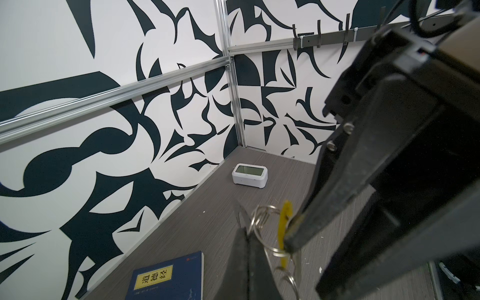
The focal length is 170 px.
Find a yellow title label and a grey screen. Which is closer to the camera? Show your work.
Yellow title label: at (169, 278), depth ≈ 42.5 cm
Grey screen: at (249, 170), depth ≈ 67.9 cm
Comparison: 42.5 < 67.9
Answer: yellow title label
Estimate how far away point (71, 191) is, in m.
0.408
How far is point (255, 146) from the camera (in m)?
0.961
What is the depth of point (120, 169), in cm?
49.0
